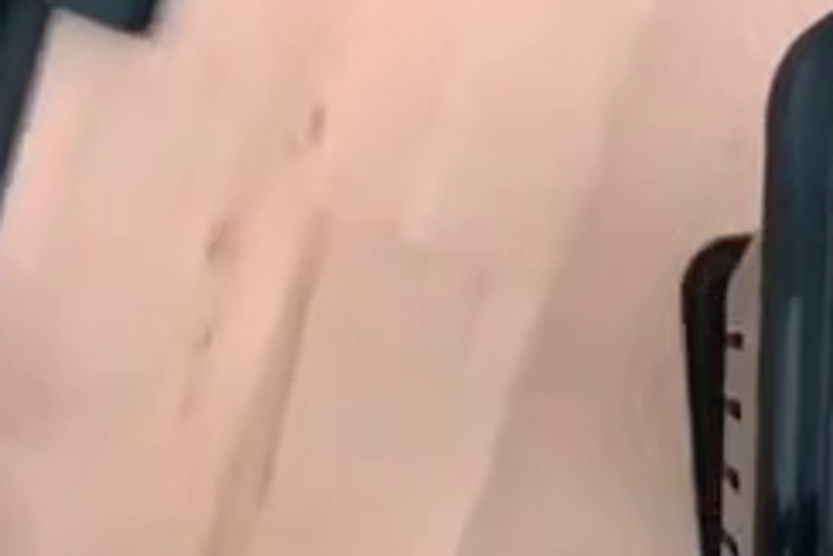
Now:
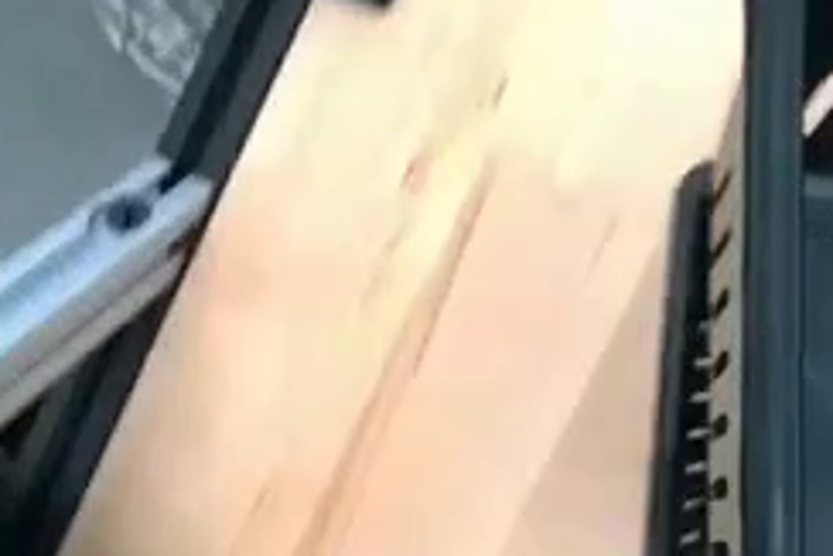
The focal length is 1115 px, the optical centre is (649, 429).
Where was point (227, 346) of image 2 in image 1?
[20, 483]
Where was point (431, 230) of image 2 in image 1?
[257, 310]
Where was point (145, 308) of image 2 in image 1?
out of view
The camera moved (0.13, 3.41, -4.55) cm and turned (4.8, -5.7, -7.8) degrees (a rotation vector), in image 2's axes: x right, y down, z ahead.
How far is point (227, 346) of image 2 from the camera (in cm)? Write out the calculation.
In image 1: (20, 483)
Lens distortion: small
With the camera's turn undone = (20, 483) rotated by (-4.8, 5.7, 7.8) degrees = (149, 497)
Shift in y = 497 - 346 = 151 px
Pixels from centre = 497 - 429 = 68 px
Depth = (focal length * move down - pixels from centre * move ahead) / shift = (1115 * 3.41 - 68 * (-4.55)) / 151 = (3802.15 - (-309.4)) / 151 = 4111.55 / 151 = 27.2 cm
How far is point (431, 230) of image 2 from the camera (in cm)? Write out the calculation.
In image 1: (257, 310)
Lens distortion: small
With the camera's turn undone = (257, 310) rotated by (-4.8, 5.7, 7.8) degrees = (392, 363)
Shift in y = 363 - 230 = 133 px
Pixels from centre = 363 - 429 = -66 px
Depth = (focal length * move down - pixels from centre * move ahead) / shift = (1115 * 3.41 - (-66) * (-4.55)) / 133 = (3802.15 - 300.3) / 133 = 3501.85 / 133 = 26.3 cm
